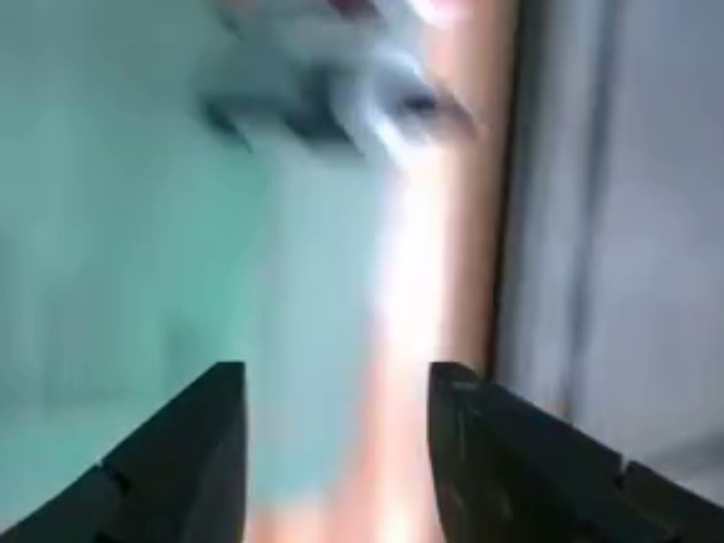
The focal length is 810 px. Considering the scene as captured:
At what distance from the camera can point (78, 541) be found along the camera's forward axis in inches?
2.32

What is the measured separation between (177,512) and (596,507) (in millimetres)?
34

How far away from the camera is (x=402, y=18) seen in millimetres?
242

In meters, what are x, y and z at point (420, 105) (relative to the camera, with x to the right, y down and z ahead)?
(0.017, -0.052, 0.255)

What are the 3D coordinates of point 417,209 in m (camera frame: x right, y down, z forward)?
(0.025, -0.030, 0.391)

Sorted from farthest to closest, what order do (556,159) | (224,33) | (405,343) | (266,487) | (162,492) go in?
1. (556,159)
2. (405,343)
3. (266,487)
4. (224,33)
5. (162,492)

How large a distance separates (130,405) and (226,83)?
130 mm

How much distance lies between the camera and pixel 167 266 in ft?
1.01

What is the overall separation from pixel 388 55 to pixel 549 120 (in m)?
0.21

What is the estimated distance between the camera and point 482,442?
0.09m

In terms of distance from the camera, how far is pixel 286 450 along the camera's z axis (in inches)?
14.40

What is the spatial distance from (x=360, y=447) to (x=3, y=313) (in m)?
0.19

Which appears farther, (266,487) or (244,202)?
(266,487)

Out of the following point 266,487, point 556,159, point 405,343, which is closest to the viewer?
point 266,487

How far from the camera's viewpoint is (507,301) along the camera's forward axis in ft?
1.43

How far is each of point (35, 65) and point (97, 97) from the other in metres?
0.03

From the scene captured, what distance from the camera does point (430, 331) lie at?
1.362 ft

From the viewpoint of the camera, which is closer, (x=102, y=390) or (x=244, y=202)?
(x=102, y=390)

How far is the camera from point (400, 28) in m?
0.24

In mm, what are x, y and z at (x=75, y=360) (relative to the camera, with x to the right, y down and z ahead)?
(-107, 33, 288)

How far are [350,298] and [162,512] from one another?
0.31m

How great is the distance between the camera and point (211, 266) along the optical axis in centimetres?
32.0

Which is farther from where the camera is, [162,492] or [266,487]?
[266,487]
